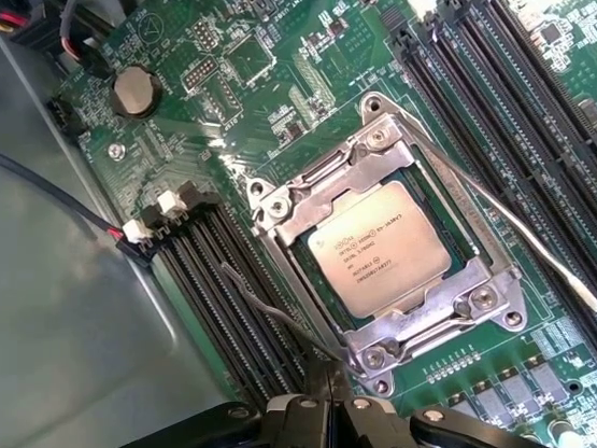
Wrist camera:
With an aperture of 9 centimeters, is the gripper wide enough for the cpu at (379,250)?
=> yes
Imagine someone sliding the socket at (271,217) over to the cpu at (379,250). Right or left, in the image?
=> right
